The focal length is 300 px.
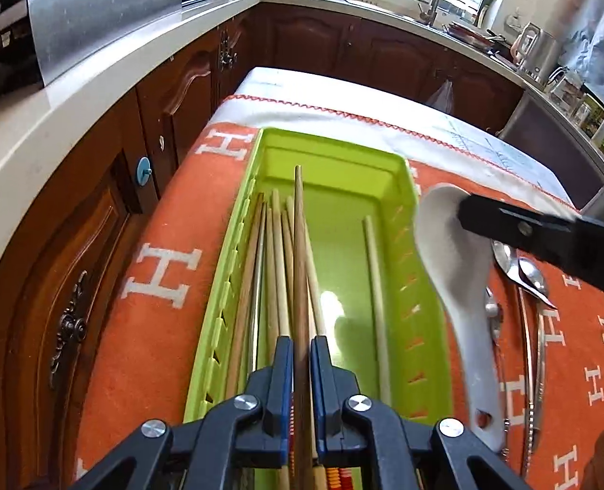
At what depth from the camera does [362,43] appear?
2.823 ft

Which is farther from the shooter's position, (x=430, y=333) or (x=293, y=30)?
(x=293, y=30)

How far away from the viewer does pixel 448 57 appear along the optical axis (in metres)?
0.85

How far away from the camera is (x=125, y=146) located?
27.0 centimetres

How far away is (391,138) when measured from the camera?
0.33 m

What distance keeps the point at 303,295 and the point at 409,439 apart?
87 mm

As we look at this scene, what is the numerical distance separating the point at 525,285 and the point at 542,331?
4.7cm

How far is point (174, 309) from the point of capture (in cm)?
16.2

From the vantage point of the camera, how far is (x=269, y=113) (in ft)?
1.04

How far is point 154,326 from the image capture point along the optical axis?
0.15 meters

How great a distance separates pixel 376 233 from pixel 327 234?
0.04 m

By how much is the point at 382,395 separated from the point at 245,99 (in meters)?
0.34

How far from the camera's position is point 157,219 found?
7.92 inches

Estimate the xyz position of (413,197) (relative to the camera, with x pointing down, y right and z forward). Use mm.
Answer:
(-34, 78, 196)

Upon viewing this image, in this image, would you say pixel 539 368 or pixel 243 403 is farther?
pixel 539 368

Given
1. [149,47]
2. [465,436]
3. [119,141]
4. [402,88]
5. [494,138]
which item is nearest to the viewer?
[465,436]

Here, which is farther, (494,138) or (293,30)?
(293,30)

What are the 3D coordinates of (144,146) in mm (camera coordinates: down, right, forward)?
(-127, -195, 318)

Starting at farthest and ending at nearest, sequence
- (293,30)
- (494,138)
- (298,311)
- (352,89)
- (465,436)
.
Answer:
1. (293,30)
2. (494,138)
3. (352,89)
4. (298,311)
5. (465,436)

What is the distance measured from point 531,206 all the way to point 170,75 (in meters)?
0.54

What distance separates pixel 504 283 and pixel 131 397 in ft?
1.00

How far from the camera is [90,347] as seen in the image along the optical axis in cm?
22.5

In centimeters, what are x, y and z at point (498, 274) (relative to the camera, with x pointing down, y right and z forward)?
(2.3, 18.5, 23.2)
